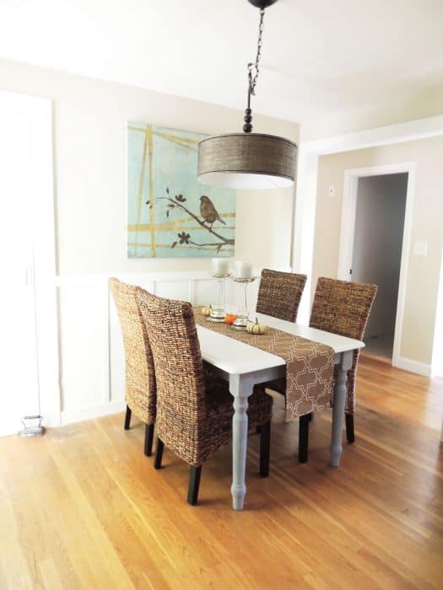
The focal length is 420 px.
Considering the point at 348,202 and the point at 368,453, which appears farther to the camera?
the point at 348,202

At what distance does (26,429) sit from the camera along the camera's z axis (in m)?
2.76

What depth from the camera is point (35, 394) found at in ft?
9.23

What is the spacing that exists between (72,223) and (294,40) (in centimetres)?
173

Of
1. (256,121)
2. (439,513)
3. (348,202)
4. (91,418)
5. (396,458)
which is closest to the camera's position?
(439,513)

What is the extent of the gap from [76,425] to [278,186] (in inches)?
81.8

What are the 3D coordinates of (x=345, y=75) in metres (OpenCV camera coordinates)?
(0.79, -1.41, 2.70)

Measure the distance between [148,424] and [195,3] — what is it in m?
2.16

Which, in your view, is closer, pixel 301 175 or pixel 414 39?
pixel 414 39

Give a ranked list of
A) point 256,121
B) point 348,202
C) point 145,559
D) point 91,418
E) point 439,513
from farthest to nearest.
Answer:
point 348,202, point 256,121, point 91,418, point 439,513, point 145,559

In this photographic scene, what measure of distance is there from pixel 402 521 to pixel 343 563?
1.46 feet

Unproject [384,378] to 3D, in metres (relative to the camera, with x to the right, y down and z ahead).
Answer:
(1.52, 0.79, 3.95)

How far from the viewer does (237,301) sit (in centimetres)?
376

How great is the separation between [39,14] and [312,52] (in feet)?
4.69

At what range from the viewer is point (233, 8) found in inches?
75.4

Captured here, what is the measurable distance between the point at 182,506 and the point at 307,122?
3250 mm

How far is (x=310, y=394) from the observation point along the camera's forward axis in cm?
214

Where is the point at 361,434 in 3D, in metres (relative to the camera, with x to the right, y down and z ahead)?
(0.95, 0.95, 2.86)

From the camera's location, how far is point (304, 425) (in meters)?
2.47

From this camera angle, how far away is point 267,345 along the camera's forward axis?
2.23 meters

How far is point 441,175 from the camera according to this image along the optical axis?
3871mm

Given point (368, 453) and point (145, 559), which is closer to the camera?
point (145, 559)

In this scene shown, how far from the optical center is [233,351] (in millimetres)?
2117
